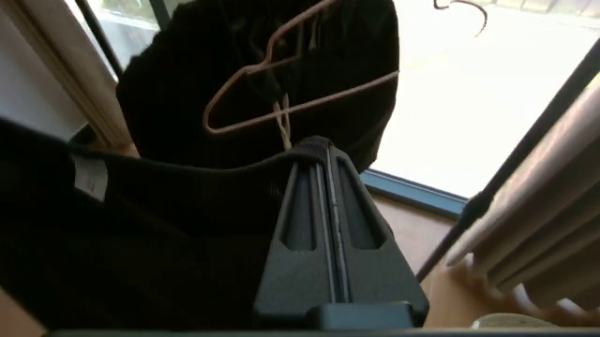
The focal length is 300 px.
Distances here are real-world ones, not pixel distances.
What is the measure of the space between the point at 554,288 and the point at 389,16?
3.688 feet

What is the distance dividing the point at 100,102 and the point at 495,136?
178.9 centimetres

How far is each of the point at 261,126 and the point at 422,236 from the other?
110.5 centimetres

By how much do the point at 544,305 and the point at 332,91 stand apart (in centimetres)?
121.4

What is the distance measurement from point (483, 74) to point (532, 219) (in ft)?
1.485

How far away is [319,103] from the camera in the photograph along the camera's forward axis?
0.518m

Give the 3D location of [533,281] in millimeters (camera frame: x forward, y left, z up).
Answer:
(1084, -856, -399)

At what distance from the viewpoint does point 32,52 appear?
4.484 ft

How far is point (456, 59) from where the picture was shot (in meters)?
0.924

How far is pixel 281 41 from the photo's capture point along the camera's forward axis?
0.463m

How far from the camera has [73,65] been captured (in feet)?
4.581

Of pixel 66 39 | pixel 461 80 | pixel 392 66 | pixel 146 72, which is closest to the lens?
pixel 146 72

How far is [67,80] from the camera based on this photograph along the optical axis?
4.744 ft

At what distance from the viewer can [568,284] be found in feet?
3.211

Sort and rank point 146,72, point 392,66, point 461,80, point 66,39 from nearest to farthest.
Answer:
point 146,72 → point 392,66 → point 461,80 → point 66,39

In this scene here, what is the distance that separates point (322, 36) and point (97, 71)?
1.432 m

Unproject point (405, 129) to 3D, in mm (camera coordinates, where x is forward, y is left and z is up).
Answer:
(1241, -445, 167)

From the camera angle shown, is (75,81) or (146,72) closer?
(146,72)

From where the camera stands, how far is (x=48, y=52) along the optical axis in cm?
133.6

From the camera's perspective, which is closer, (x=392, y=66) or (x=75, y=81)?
(x=392, y=66)

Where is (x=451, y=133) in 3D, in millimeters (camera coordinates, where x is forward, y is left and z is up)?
(1153, -590, 141)

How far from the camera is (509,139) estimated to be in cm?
106.6

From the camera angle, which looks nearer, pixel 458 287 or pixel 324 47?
pixel 324 47
